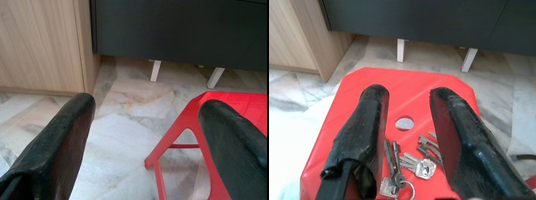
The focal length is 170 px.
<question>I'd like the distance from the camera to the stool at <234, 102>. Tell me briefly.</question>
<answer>39.3 cm, roughly.</answer>
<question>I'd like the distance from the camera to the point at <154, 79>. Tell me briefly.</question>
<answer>110.0 cm, roughly.</answer>
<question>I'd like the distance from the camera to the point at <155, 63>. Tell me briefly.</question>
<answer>100.3 cm, roughly.</answer>
